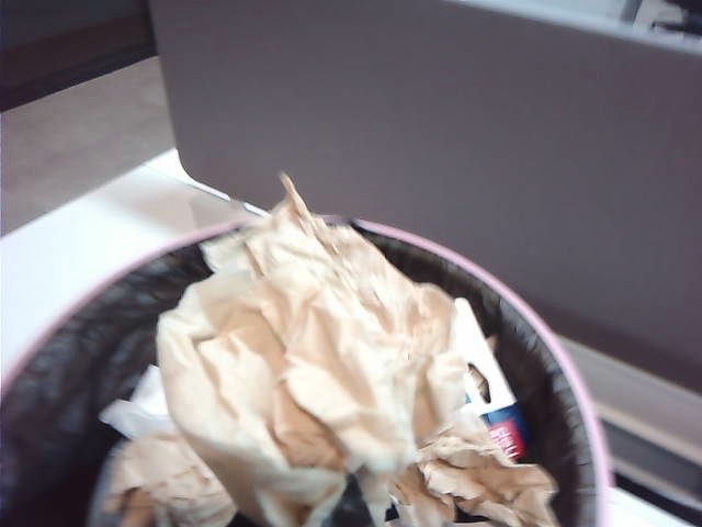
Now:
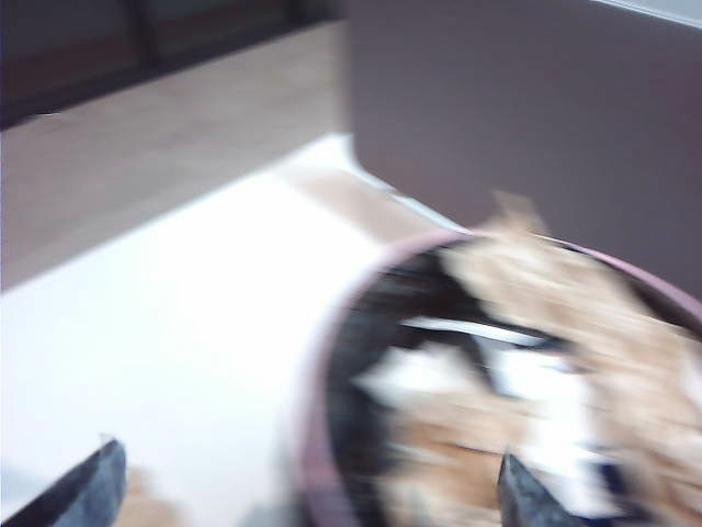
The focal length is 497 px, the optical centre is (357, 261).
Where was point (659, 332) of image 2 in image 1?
[429, 298]
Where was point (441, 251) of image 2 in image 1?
[203, 245]
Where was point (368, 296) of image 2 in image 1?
[109, 309]
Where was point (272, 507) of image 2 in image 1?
out of view
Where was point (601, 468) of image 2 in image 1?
hidden
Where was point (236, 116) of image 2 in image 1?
[93, 144]
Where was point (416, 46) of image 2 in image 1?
[223, 40]
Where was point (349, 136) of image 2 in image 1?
[180, 145]
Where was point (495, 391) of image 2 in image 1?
hidden
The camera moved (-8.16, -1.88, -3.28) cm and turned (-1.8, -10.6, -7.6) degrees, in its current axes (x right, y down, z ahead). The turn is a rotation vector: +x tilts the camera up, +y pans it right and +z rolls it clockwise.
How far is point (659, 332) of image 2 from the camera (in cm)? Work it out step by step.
Same point in image 1: (429, 298)
Lens distortion: small
With the camera's turn undone = (429, 298) rotated by (1.8, 10.6, 7.6) degrees = (521, 299)
Parallax in x = 521 - 659 = -138 px
Pixels from centre = 521 - 357 = 164 px
Depth = (focal length * move right - pixels from centre * move ahead) / parallax = (497 * (-8.16) - 164 * (-3.28)) / (-138) = (-4055.52 - (-537.92)) / (-138) = -3517.6 / (-138) = 25.5 cm
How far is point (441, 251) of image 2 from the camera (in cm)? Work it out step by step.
Same point in image 1: (203, 245)
Lens distortion: small
With the camera's turn undone = (203, 245) rotated by (1.8, 10.6, 7.6) degrees = (303, 217)
Parallax in x = 303 - 441 = -138 px
Pixels from centre = 303 - 357 = -54 px
Depth = (focal length * move right - pixels from centre * move ahead) / parallax = (497 * (-8.16) - (-54) * (-3.28)) / (-138) = (-4055.52 - 177.12) / (-138) = -4232.64 / (-138) = 30.7 cm
